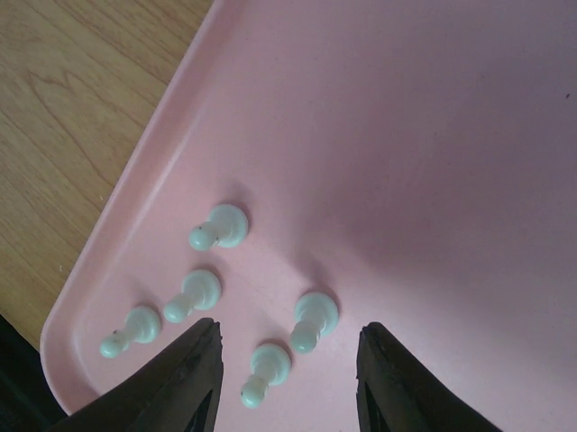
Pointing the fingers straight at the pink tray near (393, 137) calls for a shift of 1.2in right and 1.8in up.
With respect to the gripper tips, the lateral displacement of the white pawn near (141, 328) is 2.5in left.
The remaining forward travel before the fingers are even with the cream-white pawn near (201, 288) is 1.4in.
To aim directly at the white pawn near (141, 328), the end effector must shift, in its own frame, down.
